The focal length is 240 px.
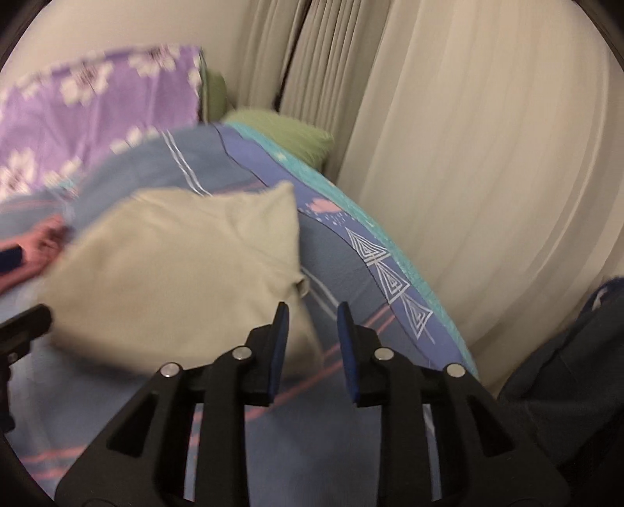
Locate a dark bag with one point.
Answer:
(577, 371)

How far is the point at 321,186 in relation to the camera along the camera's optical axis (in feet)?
1.54

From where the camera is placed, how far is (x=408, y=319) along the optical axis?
0.28 m

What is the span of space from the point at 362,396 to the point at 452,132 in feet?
2.14

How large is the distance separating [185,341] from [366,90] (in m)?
0.79

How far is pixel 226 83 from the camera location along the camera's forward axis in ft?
3.28

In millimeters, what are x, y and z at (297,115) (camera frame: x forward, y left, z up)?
(792, 55, 488)

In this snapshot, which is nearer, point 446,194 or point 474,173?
point 474,173

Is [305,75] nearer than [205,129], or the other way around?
[205,129]

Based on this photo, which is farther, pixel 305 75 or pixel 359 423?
pixel 305 75

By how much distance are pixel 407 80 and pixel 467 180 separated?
12.92 inches

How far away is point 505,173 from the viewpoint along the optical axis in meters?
0.43

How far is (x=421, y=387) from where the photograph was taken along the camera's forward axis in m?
0.06

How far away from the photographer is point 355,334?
9.1cm

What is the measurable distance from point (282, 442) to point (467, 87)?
0.74 metres

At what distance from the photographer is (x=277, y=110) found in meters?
0.88

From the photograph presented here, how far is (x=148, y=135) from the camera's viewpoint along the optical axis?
2.258 feet

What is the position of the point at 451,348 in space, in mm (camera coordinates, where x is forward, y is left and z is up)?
(296, -209, -152)
